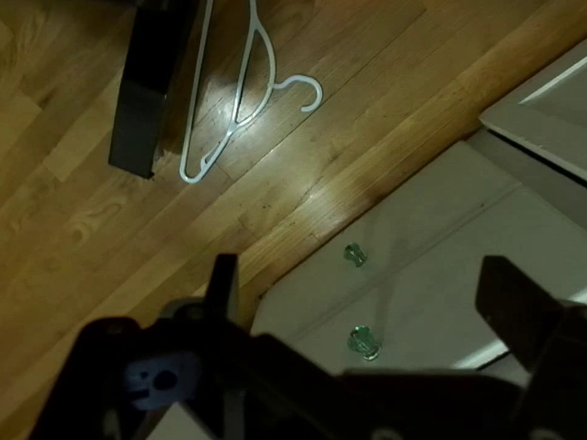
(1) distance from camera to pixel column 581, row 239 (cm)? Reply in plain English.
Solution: Seen from the camera, pixel column 581, row 239 lies at a depth of 38.1 cm.
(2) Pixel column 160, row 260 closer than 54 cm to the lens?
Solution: No
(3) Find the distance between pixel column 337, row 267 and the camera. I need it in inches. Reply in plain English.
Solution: In this image, the depth of pixel column 337, row 267 is roughly 28.3 in.
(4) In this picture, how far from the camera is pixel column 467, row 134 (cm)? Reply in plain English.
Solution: The camera is separated from pixel column 467, row 134 by 78.1 cm.
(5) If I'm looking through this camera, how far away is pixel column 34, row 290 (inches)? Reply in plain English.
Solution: From the lens, pixel column 34, row 290 is about 38.9 in away.
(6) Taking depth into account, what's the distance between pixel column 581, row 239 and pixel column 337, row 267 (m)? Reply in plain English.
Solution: The 3D distance between pixel column 581, row 239 and pixel column 337, row 267 comes to 0.381 m.
